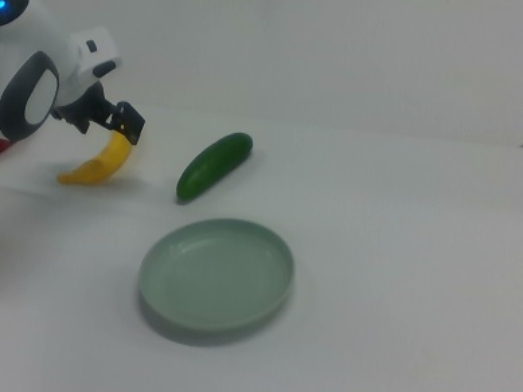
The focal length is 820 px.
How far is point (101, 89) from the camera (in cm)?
114.8
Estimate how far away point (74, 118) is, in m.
1.143
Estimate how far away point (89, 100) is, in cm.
112.1
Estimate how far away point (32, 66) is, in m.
0.975
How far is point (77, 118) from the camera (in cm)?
114.2
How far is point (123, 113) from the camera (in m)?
1.146
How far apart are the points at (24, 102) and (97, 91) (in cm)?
18.9
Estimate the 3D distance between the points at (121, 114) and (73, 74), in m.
0.115
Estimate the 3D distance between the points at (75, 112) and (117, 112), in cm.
6.1
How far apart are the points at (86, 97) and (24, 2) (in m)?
0.190
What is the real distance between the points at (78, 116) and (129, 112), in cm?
7.4
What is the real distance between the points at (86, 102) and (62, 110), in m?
0.036
